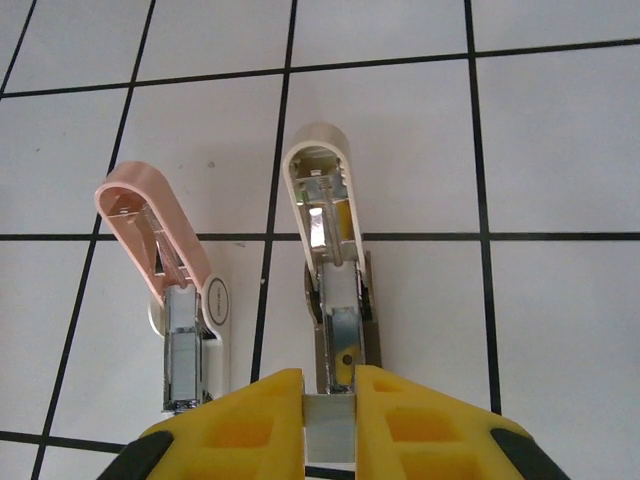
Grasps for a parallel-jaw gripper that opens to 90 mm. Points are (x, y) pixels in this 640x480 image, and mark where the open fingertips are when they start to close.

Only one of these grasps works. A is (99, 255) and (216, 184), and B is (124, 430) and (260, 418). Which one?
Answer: A

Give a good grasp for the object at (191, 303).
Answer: [[91, 252], [236, 240]]

